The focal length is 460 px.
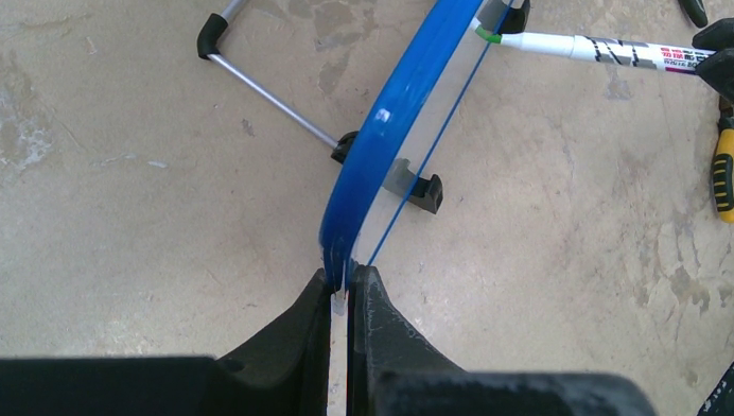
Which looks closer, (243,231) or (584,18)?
(243,231)

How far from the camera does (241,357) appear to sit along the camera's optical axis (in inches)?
3.15

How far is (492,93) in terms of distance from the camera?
32.8 centimetres

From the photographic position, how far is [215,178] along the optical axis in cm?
25.9

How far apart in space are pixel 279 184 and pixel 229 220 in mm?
35

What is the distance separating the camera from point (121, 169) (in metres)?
0.243

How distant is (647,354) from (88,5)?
44.3 centimetres

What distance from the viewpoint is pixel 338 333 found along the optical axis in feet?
0.886

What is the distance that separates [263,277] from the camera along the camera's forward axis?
0.856 feet

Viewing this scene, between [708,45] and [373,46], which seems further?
[373,46]

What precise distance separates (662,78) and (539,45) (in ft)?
0.904

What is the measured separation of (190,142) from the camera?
0.842 feet

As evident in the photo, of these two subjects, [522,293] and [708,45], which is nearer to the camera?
[708,45]

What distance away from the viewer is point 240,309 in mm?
255

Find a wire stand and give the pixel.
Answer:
(298, 116)

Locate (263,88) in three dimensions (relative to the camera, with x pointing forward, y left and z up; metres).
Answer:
(0.272, 0.062, 0.071)

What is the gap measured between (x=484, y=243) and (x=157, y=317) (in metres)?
0.205

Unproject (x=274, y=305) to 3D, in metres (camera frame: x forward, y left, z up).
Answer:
(0.261, 0.053, -0.055)
